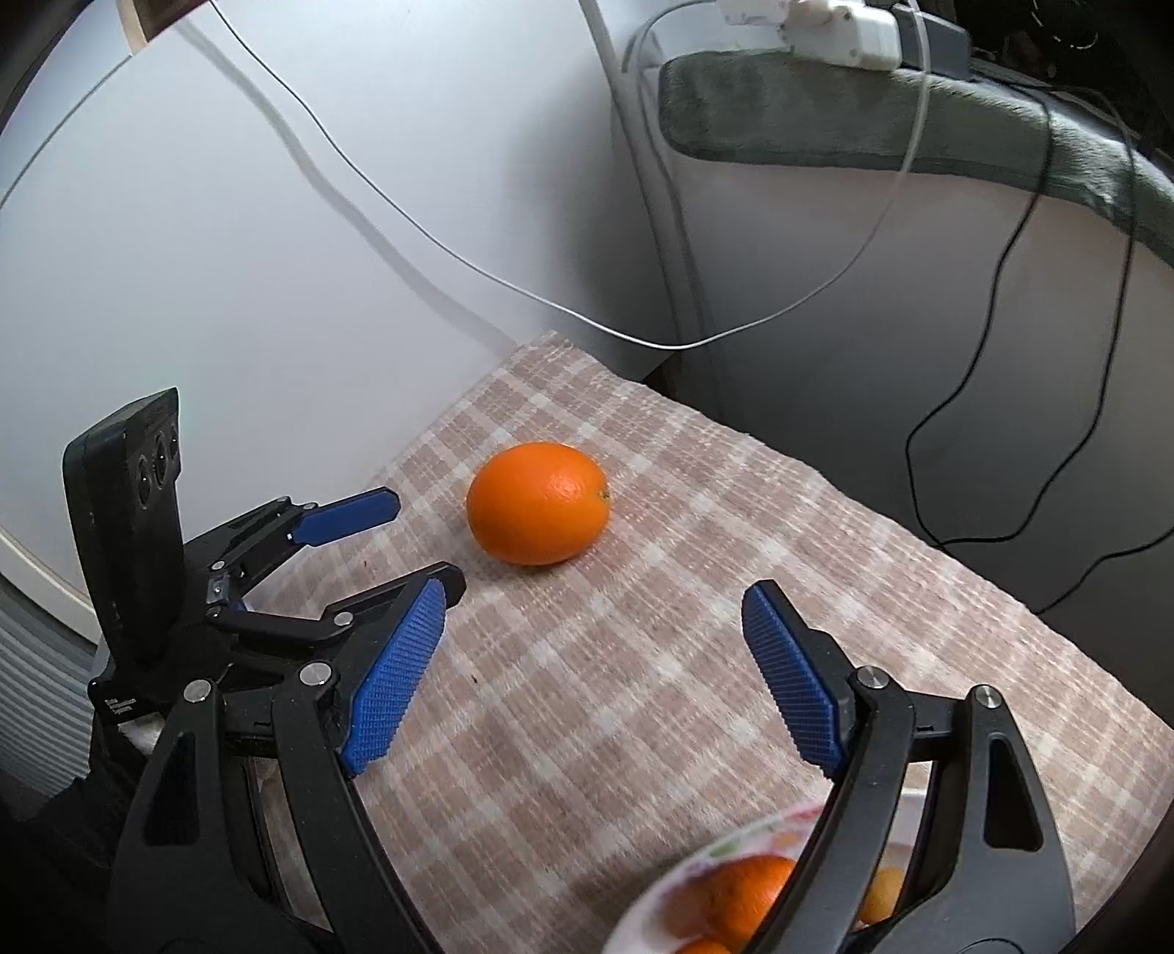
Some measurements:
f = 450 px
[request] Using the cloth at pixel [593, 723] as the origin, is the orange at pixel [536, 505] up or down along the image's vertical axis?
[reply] Up
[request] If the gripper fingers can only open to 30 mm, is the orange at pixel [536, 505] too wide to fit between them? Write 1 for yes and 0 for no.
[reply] 1
